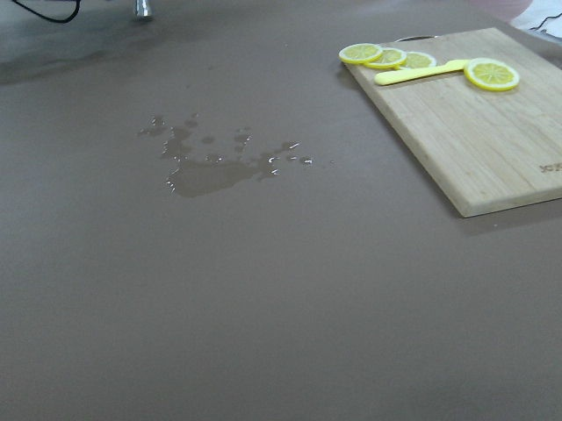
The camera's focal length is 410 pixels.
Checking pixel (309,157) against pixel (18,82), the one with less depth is pixel (309,157).
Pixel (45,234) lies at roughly 41.5 cm from the camera.
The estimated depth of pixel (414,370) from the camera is 28.7 cm.
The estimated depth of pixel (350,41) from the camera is 72.9 cm.
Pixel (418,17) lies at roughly 79.8 cm from the camera.
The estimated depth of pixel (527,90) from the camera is 52.2 cm.
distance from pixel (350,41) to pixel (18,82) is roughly 58.7 cm
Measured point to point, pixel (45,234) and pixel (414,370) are 37.1 cm apart.
